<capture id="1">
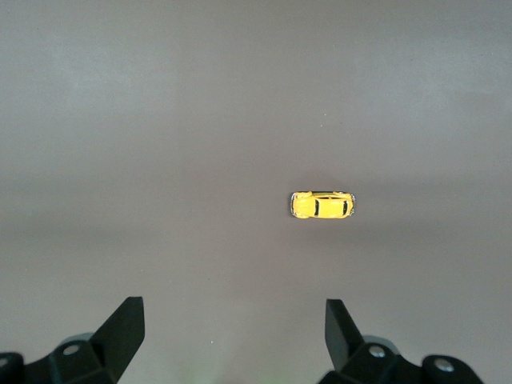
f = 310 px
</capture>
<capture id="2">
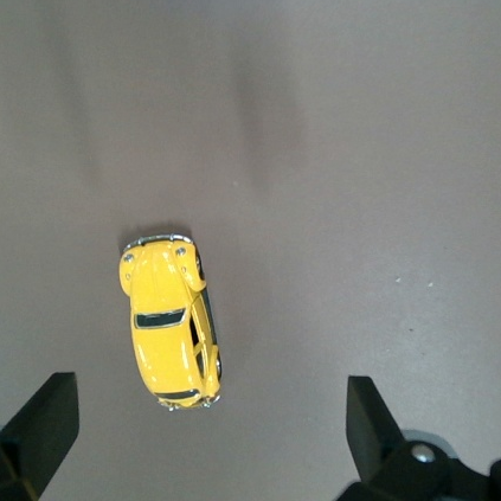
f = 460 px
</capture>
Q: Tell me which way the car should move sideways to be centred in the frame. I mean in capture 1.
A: Left.
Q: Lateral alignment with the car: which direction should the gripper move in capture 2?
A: Left.
